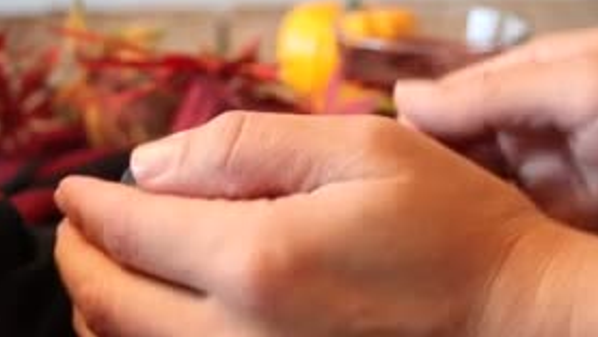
the small orange pumpkin z-depth:
19.2 inches
depth margin the spot at 314,46 over the spot at 478,318:
10.9 inches
the spot at 18,122 distance to camera:
16.6 inches
